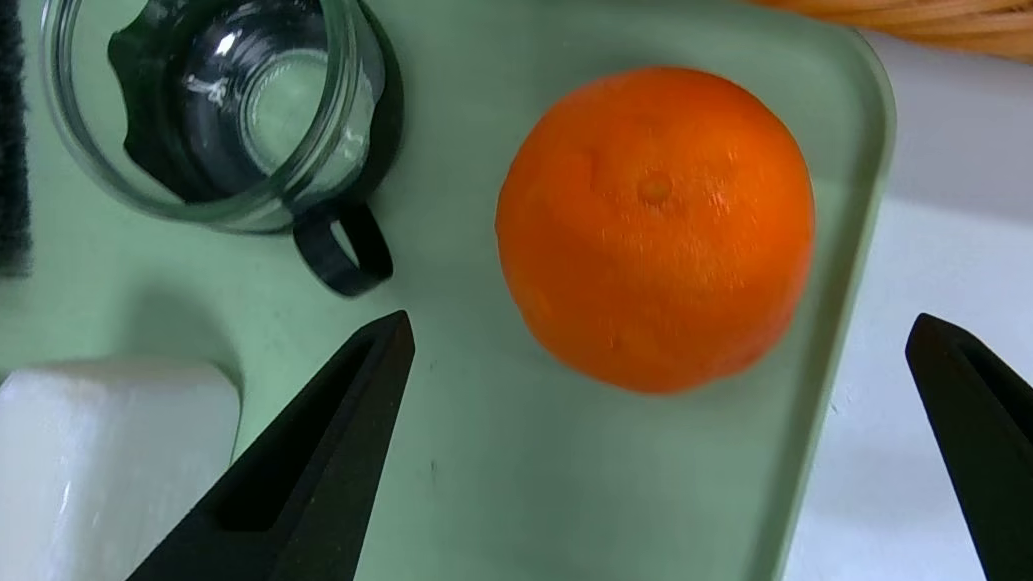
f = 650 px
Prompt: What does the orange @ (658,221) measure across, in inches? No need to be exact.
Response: about 3 in

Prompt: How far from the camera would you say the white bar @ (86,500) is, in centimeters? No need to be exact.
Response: about 16 cm

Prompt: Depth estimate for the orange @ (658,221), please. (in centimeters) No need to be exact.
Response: about 13 cm

